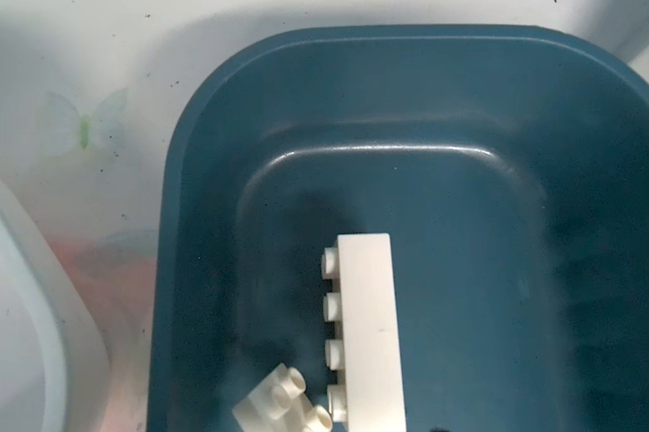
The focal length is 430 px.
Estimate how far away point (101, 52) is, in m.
0.22
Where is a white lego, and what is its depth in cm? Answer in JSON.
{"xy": [361, 304], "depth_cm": 15.1}
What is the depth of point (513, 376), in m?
0.17
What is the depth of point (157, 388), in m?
0.11
